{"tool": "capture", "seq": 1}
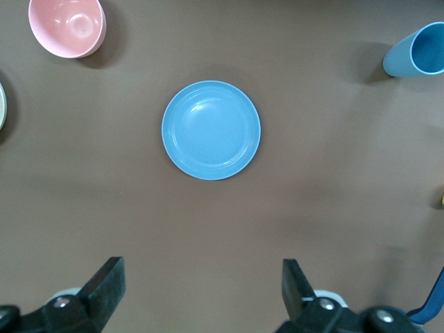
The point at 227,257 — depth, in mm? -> approx. 614 millimeters
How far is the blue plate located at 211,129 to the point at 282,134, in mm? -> approx. 148 millimeters
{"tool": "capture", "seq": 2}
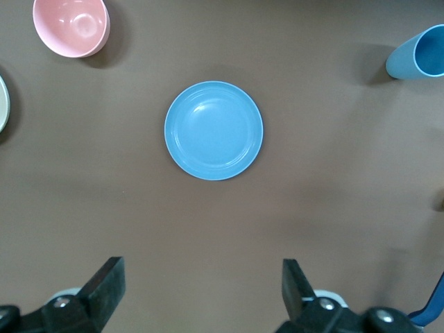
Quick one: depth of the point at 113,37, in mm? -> approx. 538 millimeters
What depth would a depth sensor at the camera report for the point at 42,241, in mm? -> approx. 626 millimeters
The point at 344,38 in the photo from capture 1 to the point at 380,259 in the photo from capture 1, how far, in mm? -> approx. 481 millimeters
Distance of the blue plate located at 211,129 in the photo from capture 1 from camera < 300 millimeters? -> no
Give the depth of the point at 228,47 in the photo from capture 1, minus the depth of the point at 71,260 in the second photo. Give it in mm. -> -100 millimeters
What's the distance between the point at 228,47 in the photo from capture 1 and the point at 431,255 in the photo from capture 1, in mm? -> approx. 633 millimeters
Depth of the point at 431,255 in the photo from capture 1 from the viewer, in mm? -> approx. 595 millimeters
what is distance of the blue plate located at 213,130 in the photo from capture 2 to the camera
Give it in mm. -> approx. 558 millimeters
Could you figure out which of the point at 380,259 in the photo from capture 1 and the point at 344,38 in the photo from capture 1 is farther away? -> the point at 380,259 in the photo from capture 1
